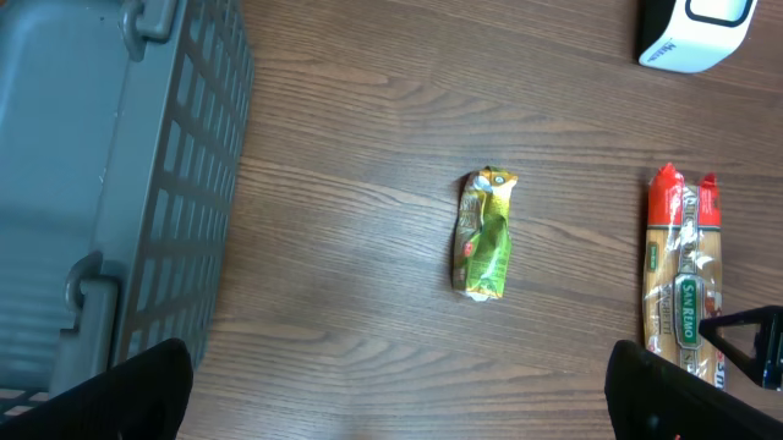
Input: Is the green snack packet too broad to fit between fingers with a 4.2 cm opening? Answer yes or no.
Output: Yes
Input: What is the depth of the green snack packet relative to the grey plastic basket @ (126, 93), as seen from the camera: farther or closer?
Output: Farther
Input: From the camera's view, to reach the green snack packet, which way must the grey plastic basket @ (126, 93) travel horizontally?
Output: Right
